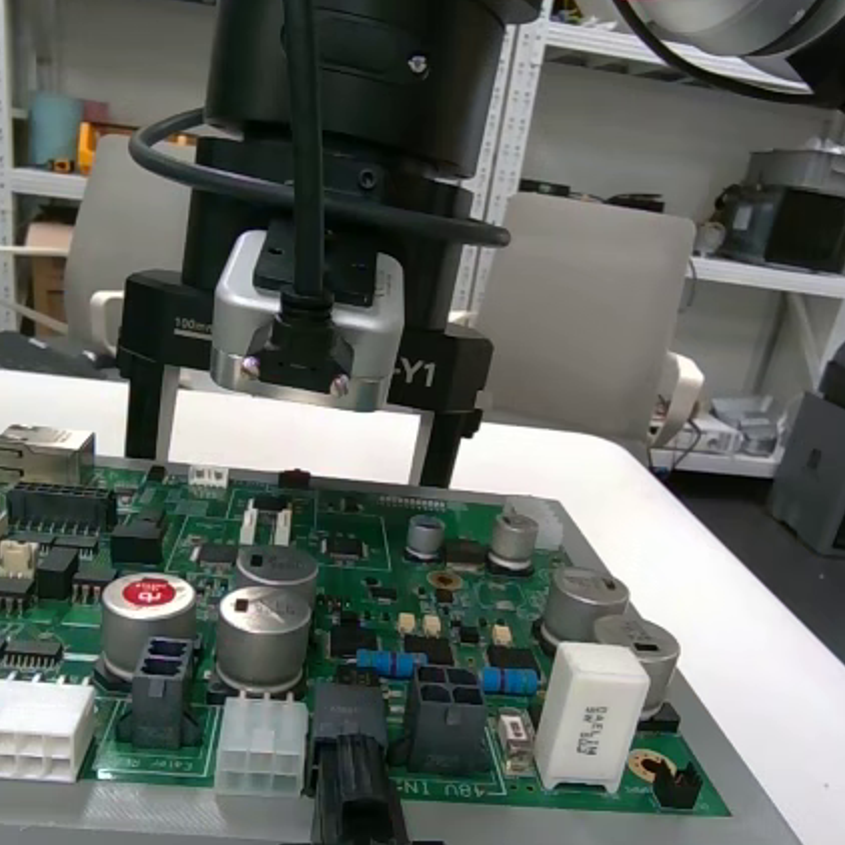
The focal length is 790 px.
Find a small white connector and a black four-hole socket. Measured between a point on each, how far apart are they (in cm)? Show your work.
Small white connector: at (257, 749), depth: about 12.8 cm
Black four-hole socket: at (445, 715), depth: about 13.6 cm
Difference in the image plane: about 3.2 cm
Depth difference = 13.6 - 12.8 = 0.8 cm
Straight-line distance = sqrt(difference in the image plane^2 + depth difference^2) = sqrt(3.2^2 + 0.8^2) = 3.3 cm
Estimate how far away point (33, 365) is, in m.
1.726
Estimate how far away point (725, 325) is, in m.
3.044
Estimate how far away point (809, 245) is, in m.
2.605
